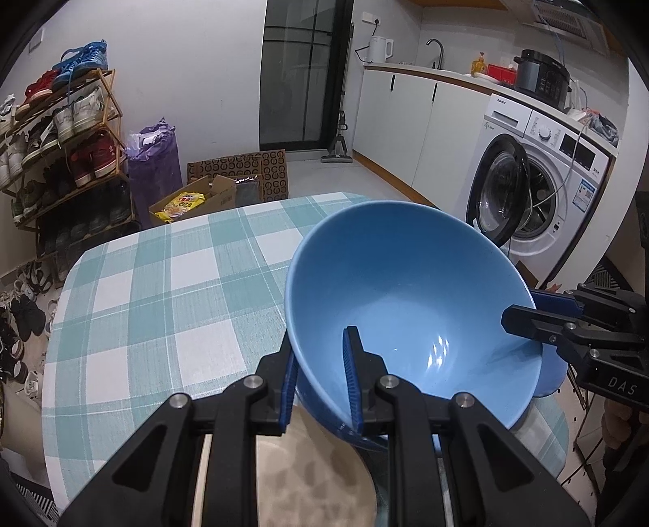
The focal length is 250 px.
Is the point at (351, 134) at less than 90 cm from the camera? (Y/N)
N.

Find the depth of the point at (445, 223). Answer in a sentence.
It's roughly 18 cm from the lens.

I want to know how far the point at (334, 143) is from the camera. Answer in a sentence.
The point at (334, 143) sits about 186 cm away.

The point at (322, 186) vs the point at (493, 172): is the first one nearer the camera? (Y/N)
N.

